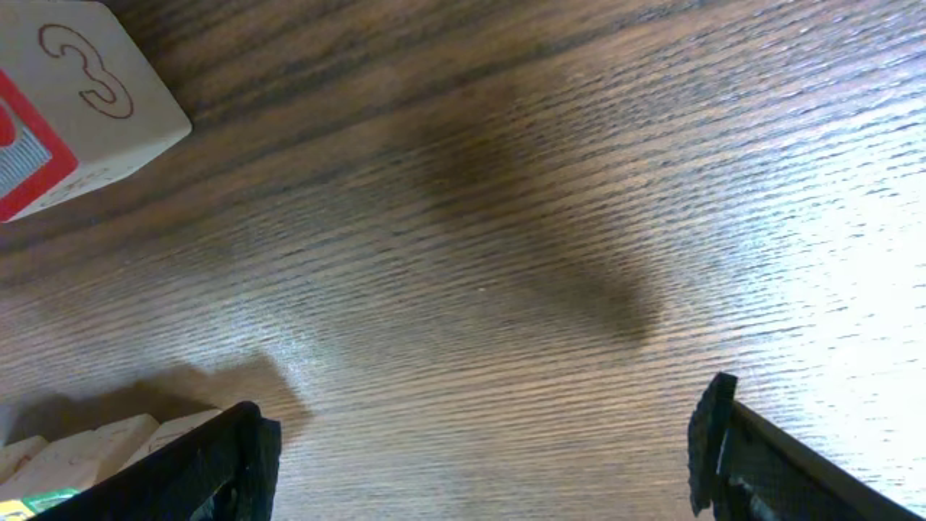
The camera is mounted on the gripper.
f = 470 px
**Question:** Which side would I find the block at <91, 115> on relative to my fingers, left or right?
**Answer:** For the block at <91, 115>, it's left.

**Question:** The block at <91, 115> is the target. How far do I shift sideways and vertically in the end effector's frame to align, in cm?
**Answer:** Go 7.0 cm to the left and 5.9 cm up.

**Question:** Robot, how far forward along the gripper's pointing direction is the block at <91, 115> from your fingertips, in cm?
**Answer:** It's 2.0 cm.

